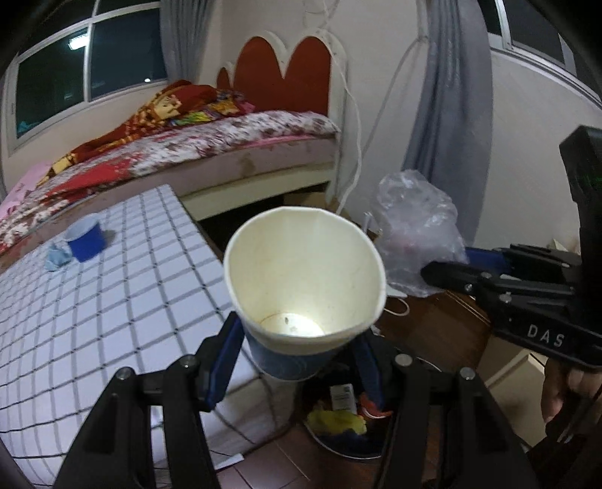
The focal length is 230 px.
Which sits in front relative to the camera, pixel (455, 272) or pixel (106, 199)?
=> pixel (455, 272)
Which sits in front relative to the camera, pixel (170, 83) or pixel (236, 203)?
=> pixel (236, 203)
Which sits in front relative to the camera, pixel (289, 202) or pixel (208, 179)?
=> pixel (208, 179)
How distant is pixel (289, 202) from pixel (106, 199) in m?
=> 0.730 m
